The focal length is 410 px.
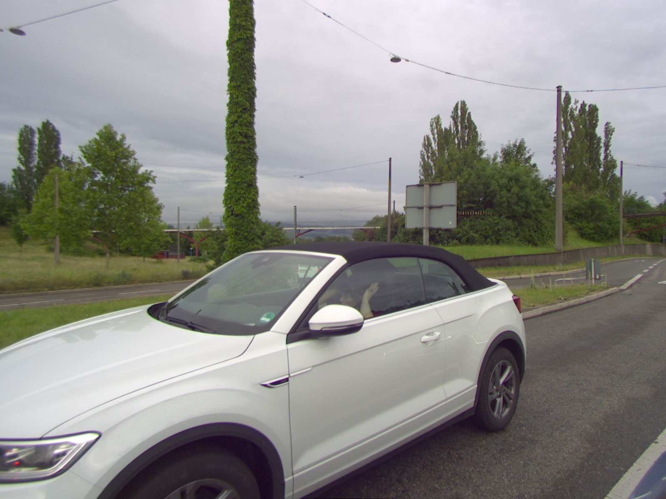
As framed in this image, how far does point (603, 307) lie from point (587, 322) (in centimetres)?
283

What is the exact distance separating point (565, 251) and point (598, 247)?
1436 cm

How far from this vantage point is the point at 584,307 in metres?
10.1

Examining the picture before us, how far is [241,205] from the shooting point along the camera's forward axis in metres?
14.3

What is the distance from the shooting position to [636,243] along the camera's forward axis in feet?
180

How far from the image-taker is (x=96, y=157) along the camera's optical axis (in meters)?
29.2

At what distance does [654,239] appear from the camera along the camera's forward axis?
71.9m

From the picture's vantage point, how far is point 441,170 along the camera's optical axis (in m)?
39.5

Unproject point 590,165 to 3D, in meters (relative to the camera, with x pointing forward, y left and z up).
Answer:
(72.71, -46.40, 14.63)

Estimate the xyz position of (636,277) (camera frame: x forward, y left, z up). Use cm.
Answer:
(1977, -1493, -132)

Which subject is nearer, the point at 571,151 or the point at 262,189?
the point at 262,189

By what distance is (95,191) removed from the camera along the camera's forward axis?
29044 mm

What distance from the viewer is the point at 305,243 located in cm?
302

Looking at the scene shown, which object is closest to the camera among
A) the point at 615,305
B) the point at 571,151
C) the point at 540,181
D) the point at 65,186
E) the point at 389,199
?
the point at 615,305

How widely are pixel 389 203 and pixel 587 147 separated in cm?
4581

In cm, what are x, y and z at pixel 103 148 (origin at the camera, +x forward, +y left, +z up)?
(2872, 1565, 664)

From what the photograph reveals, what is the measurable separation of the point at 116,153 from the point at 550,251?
30143 millimetres

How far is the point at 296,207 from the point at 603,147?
261 ft

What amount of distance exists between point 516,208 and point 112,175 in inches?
1182

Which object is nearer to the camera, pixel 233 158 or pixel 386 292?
pixel 386 292

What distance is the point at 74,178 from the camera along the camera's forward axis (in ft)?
93.7

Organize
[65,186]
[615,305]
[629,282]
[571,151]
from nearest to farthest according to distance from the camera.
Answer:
[615,305], [629,282], [65,186], [571,151]

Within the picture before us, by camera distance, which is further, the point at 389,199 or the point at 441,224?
the point at 389,199
